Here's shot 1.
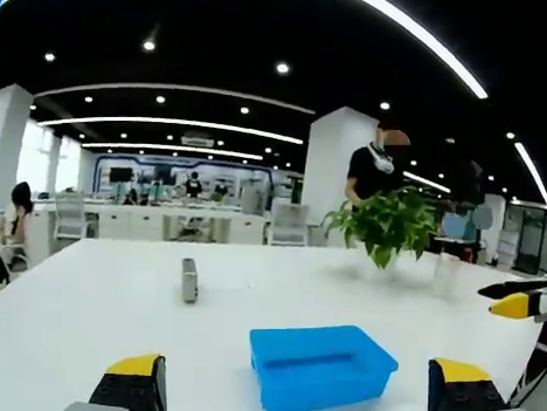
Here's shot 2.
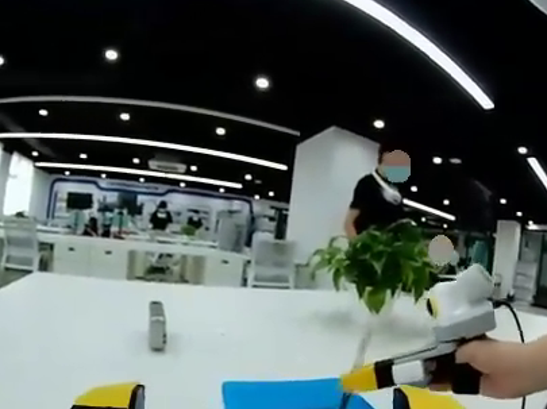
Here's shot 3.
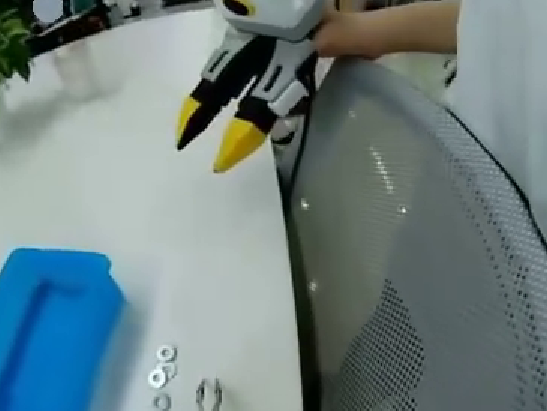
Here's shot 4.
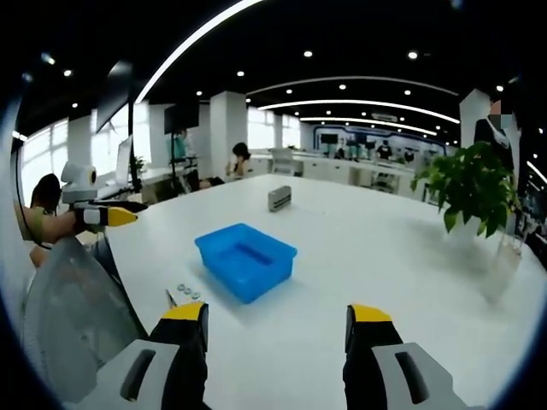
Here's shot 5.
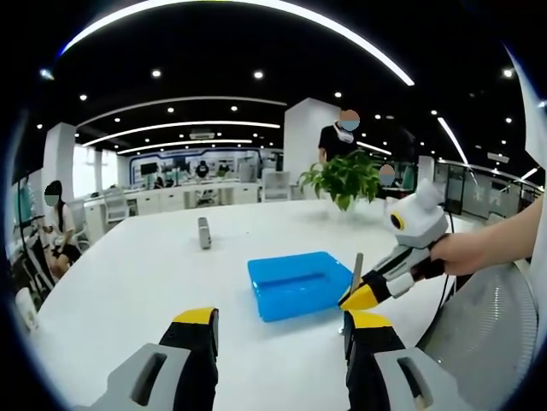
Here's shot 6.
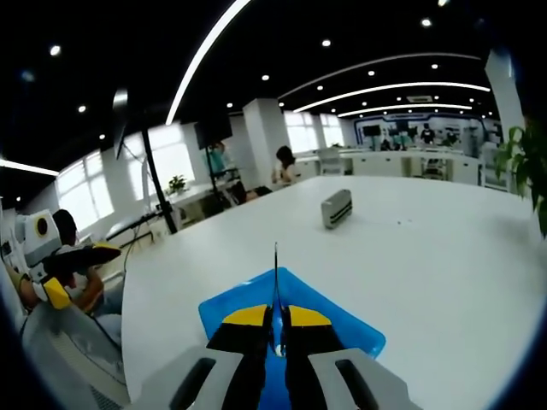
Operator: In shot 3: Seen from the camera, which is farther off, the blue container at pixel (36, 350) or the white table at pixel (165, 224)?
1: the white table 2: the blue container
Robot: 1
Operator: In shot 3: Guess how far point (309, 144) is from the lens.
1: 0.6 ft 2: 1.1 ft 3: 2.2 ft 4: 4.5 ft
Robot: 2
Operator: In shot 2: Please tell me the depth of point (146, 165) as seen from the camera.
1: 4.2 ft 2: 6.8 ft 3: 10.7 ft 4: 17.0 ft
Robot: 4
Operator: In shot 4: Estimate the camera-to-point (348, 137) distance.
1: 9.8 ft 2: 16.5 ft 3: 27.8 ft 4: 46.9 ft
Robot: 2
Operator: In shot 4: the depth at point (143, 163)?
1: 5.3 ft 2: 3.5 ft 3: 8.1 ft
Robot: 3
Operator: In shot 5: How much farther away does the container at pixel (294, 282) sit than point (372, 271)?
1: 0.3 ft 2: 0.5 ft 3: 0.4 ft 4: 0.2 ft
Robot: 3
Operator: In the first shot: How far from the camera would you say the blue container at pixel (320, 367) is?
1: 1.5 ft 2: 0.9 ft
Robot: 2
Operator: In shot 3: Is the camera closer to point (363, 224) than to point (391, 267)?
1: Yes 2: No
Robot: 2
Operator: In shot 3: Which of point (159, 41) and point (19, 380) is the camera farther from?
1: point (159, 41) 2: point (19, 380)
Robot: 1
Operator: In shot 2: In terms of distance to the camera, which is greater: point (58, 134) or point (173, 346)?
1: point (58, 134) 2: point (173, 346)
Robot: 1
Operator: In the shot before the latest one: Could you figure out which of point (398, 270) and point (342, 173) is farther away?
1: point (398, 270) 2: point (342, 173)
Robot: 2
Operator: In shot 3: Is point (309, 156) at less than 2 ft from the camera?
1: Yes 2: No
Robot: 1
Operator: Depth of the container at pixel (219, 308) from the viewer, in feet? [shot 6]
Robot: 0.6 ft
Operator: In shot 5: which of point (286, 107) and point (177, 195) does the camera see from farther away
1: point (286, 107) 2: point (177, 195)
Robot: 1
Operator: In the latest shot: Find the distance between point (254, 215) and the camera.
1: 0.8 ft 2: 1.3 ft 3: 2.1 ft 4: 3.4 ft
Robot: 3
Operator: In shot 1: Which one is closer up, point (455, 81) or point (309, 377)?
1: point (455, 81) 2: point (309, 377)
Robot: 2
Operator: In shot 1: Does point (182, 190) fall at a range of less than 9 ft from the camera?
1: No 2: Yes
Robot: 1
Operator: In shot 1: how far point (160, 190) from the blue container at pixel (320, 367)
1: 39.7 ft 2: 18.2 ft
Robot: 2
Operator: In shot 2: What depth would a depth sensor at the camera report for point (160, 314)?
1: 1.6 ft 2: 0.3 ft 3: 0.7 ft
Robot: 1
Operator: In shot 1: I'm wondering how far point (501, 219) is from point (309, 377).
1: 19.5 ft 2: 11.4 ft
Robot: 1
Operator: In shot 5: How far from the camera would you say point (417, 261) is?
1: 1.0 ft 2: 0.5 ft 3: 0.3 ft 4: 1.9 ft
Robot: 2
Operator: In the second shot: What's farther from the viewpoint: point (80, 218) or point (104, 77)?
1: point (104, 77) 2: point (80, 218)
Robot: 2
